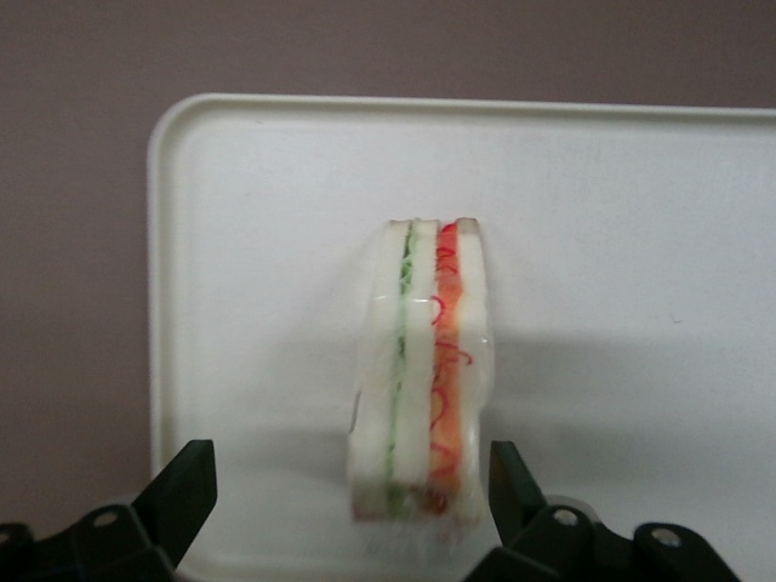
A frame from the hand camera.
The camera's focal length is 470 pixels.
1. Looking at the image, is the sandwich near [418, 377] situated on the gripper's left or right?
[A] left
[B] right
B
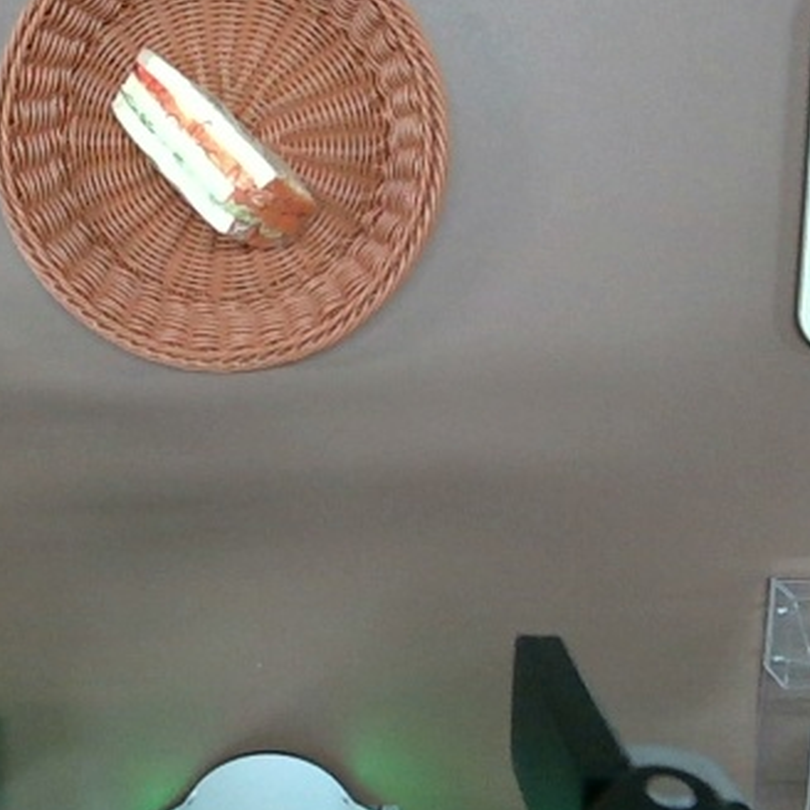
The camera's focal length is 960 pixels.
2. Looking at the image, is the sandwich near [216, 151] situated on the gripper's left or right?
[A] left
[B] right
A
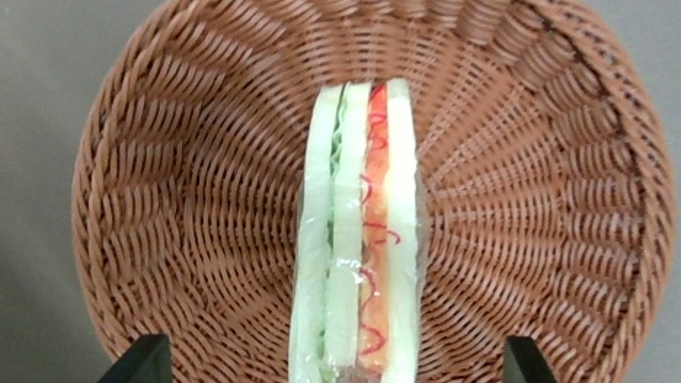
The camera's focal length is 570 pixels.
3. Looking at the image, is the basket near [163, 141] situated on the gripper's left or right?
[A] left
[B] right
A
